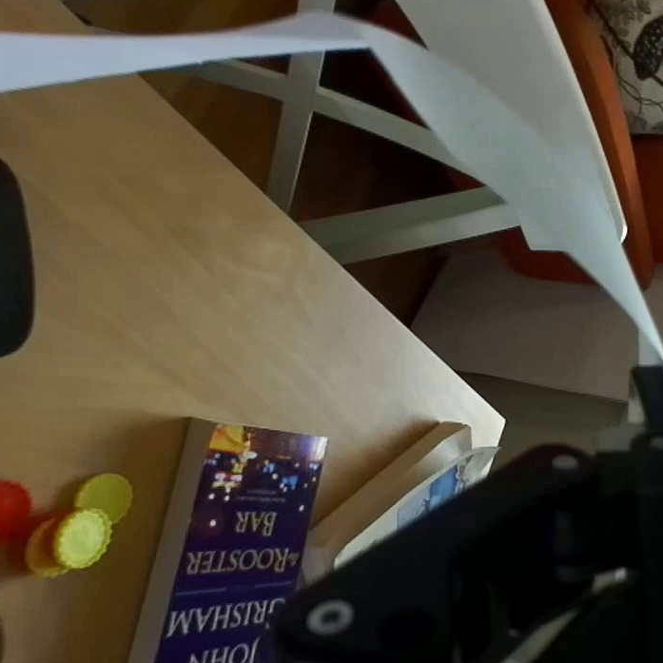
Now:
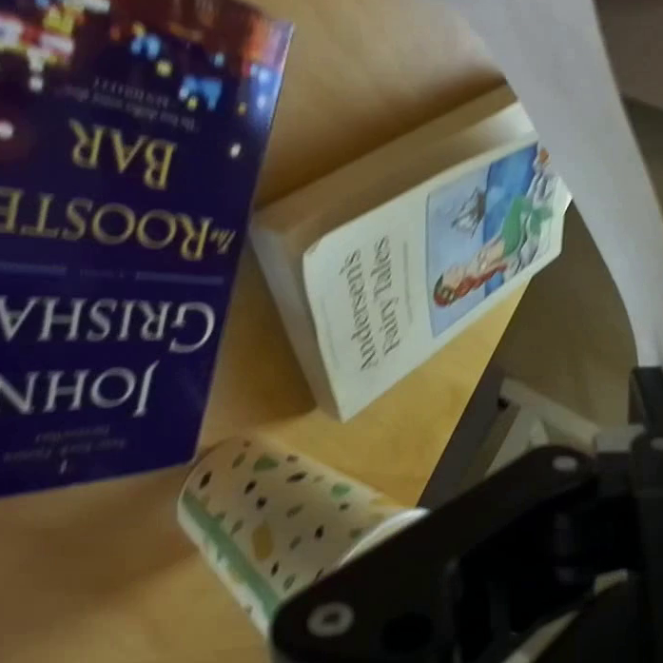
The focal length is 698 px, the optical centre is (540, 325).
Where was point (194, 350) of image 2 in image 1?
hidden
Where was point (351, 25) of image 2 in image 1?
[350, 424]
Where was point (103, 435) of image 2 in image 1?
out of view
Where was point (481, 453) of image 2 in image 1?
out of view
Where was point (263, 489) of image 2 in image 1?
out of view
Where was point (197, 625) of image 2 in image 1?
out of view
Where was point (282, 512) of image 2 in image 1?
out of view
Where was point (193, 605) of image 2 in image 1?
out of view
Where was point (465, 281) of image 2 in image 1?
hidden
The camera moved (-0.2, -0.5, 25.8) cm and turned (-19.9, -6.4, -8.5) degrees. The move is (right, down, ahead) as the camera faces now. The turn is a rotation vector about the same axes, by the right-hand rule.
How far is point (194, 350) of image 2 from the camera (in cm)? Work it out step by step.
Same point in image 1: hidden, so can't triangulate
Estimated depth ≈ 27.5 cm
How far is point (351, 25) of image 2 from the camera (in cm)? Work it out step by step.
Same point in image 1: (350, 424)
Lens distortion: small
Corrected for the turn = (350, 424) rotated by (19.9, 6.4, 8.5) degrees = (435, 156)
Disparity in y = 156 - 25 = 131 px
Pixels from centre = 156 - 325 = -169 px
Depth = (focal length × move down - pixels from centre × move ahead) / disparity = (698 × (-0.5) - (-169) × 25.8) / 131 = (-349 - (-4360.2)) / 131 = 4011.2 / 131 = 30.6 cm
